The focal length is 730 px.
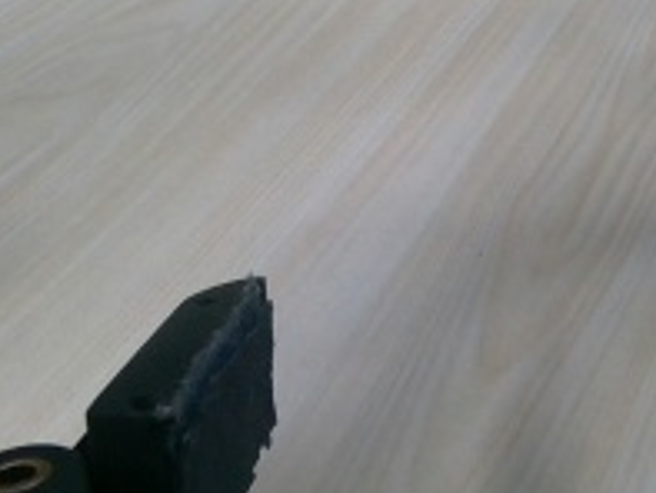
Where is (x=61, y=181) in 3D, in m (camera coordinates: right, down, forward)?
(-0.080, -0.019, 0.235)

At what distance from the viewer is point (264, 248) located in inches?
8.40

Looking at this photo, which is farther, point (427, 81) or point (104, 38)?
point (104, 38)

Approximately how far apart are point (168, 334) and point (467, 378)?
109mm

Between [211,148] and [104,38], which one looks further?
[104,38]

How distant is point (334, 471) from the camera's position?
0.548 ft

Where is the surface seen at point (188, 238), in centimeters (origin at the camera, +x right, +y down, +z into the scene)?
(-3.9, -0.2, 21.8)

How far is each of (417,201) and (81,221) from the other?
9.9cm

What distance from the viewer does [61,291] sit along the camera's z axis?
20.7cm

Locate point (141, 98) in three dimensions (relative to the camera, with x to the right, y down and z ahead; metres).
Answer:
(-0.062, -0.050, 0.260)

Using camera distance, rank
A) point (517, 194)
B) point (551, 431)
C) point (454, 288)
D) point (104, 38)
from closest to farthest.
point (551, 431) < point (454, 288) < point (517, 194) < point (104, 38)

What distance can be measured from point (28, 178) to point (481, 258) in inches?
5.53

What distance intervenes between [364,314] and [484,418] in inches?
1.70

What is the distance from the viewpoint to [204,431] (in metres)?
0.077

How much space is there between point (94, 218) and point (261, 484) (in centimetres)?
10.0

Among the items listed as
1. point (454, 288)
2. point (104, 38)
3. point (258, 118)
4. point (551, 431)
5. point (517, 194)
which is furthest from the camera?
point (104, 38)

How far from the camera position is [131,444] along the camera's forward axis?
0.071 metres

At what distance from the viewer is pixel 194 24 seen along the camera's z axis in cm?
28.8

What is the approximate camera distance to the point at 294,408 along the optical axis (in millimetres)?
179

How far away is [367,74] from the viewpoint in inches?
10.41

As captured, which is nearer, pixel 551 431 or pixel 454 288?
pixel 551 431

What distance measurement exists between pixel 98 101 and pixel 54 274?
0.247 feet

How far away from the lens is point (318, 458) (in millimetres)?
170
